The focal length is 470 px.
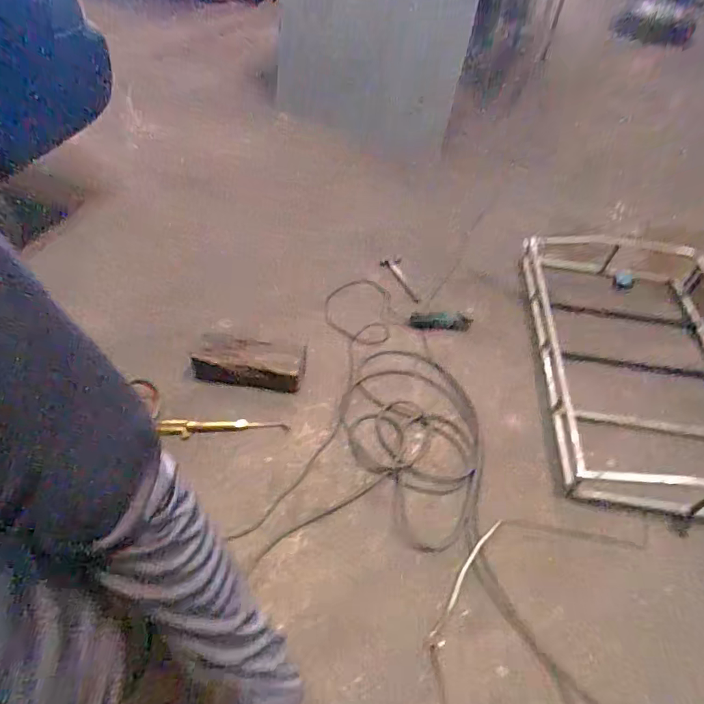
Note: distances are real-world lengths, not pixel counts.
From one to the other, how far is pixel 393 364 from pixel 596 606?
1.03 metres

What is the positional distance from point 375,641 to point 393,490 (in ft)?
1.41

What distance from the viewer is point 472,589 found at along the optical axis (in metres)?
1.33

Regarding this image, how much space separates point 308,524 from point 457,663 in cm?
54.5

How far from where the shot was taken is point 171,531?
0.37 metres

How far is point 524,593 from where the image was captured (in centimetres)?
134.3

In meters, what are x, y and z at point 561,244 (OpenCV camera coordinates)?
(1.046, -0.530, 2.354)

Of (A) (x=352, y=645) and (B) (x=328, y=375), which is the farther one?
(B) (x=328, y=375)

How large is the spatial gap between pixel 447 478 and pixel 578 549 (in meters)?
0.43

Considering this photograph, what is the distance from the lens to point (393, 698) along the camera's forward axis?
1.14 metres

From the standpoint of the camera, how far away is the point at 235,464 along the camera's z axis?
1.56 metres

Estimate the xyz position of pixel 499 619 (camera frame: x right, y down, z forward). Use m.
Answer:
(0.411, 0.746, 1.292)

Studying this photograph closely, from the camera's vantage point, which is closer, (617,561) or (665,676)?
(665,676)

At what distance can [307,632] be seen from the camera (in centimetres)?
121.4

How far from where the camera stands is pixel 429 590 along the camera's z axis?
1312 mm

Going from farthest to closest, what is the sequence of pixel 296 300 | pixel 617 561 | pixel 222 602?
pixel 296 300, pixel 617 561, pixel 222 602

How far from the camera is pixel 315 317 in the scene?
204.4 centimetres

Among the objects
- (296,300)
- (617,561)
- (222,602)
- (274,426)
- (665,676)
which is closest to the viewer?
(222,602)

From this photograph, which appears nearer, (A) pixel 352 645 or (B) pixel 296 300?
(A) pixel 352 645

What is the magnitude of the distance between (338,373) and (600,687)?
1217 millimetres

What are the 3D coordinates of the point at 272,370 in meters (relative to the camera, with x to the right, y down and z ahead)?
(-0.285, 0.069, 1.692)

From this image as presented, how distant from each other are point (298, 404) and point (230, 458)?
308mm

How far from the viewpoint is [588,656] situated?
1.23 metres
